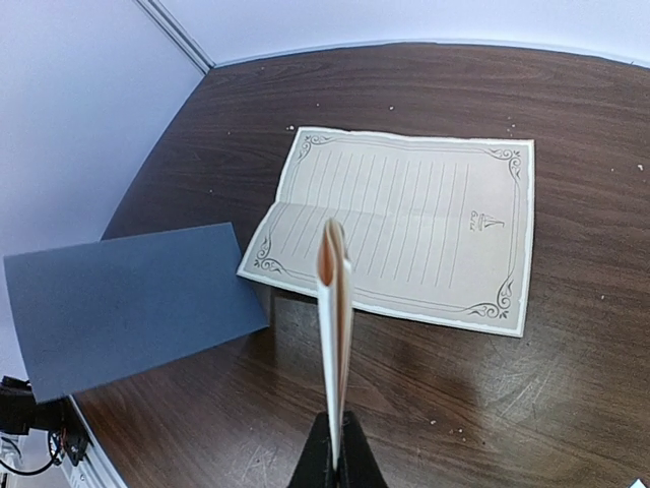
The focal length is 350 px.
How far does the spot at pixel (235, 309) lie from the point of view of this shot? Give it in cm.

31.2 cm, roughly.

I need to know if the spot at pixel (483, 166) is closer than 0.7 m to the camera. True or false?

True.

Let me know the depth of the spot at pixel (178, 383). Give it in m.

Estimated at 0.342 m.

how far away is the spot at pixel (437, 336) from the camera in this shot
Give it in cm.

25.5 cm or so.

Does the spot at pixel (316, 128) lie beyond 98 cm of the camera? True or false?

False.

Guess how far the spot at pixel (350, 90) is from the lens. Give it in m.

Its depth is about 0.426 m.

